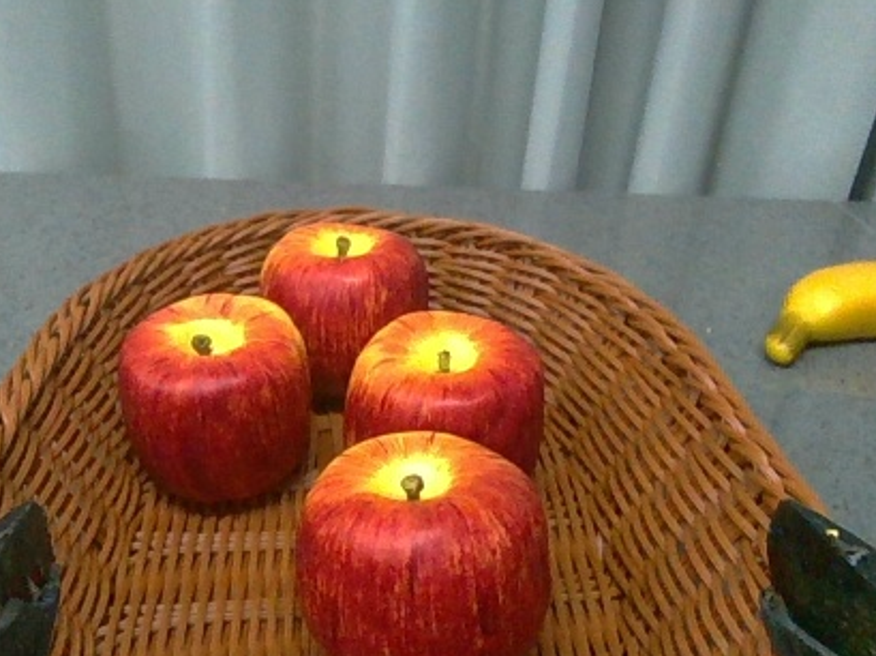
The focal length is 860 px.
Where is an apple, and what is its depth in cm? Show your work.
Location: (420, 541)
Endpoints: (296, 568), (549, 568)
Apparent size = 549 - 296 = 253 px
Actual size ≈ 6.7 cm
Distance = focal length * actual size / apparent size = 860 * 6.7 / 253 = 22.8 cm
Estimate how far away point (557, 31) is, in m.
0.586
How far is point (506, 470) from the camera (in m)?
0.235
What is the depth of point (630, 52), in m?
0.612
